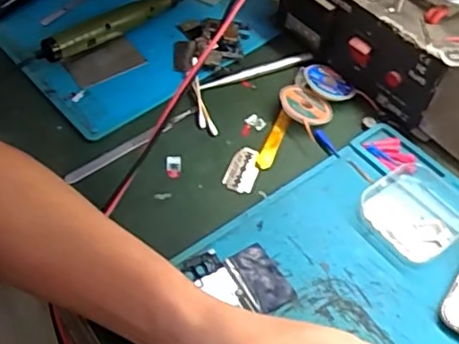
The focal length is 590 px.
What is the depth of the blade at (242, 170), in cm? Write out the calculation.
Edges: (252, 149), (234, 192)
Physical span ≈ 3.6 cm
Span in pixels = sqrt((252 - 234)^2 + (192 - 149)^2) = 47 px
Depth = focal length * physical span / span in pixels = 590 * 3.6 / 47 = 45.2 cm
